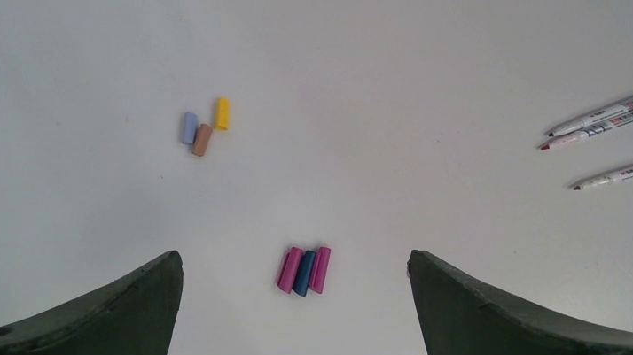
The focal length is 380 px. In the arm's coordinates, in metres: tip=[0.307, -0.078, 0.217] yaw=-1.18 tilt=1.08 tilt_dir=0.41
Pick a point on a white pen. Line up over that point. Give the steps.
White pen: pixel (574, 139)
Where the gripper would land: (308, 277)
Gap right in the picture ~ 0.253 m
Gap up in the picture ~ 0.127 m
Picture right, in the arm's axes = (cos(yaw), sin(yaw)) = (cos(-1.18), sin(-1.18)) = (0.381, -0.925)
Picture up, in the arm's axes = (-sin(yaw), cos(yaw)) = (0.925, 0.381)
Move = gap right * picture right + gap up * picture up = 0.253 * (0.381, -0.925) + 0.127 * (0.925, 0.381) = (0.214, -0.186) m
Target = tip + move = (0.307, -0.078) + (0.214, -0.186) = (0.521, -0.264) m
Length of the move = sqrt(0.214**2 + (-0.186)**2) = 0.284 m
Lined up already (within 0.02 m)? 0.284 >= 0.02, so no
